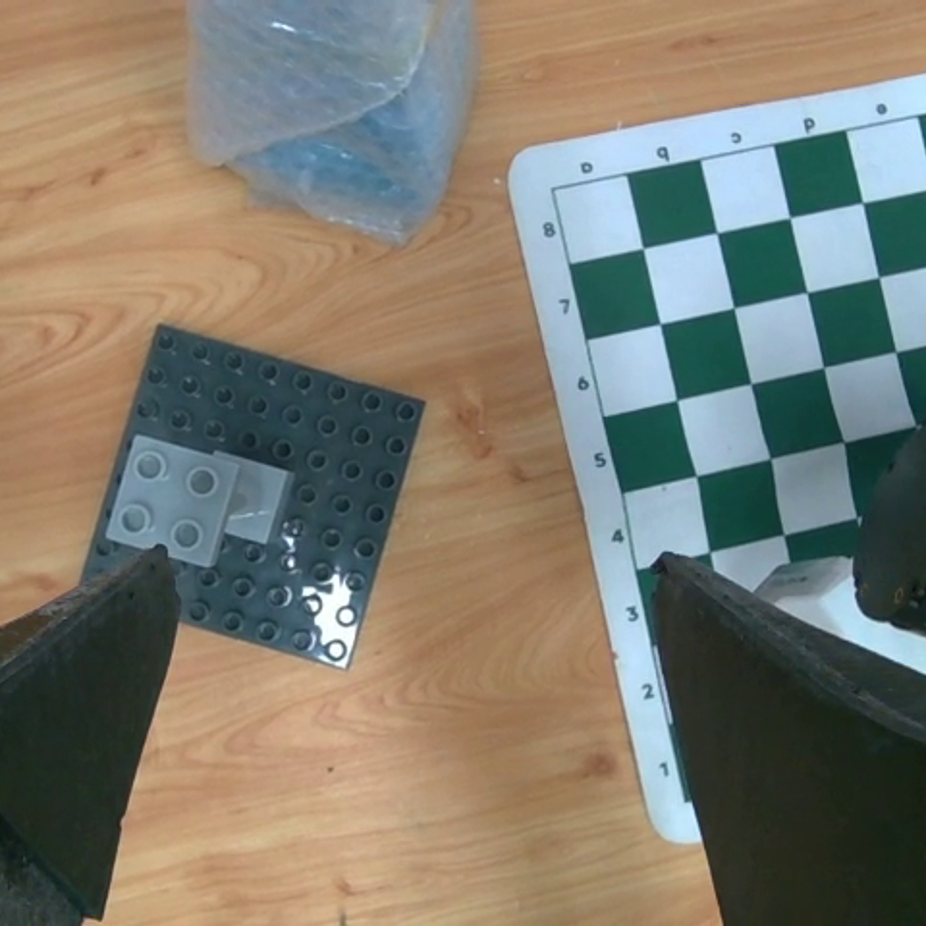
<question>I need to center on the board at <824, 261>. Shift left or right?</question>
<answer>Confirmed: right.</answer>
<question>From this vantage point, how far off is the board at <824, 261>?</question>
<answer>I'd estimate 40.1cm.</answer>
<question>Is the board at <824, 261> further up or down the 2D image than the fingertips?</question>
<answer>The board at <824, 261> is further up in the 2D image.</answer>
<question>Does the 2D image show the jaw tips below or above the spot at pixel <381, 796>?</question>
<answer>The jaw tips appear above the spot at pixel <381, 796> in the 2D image.</answer>
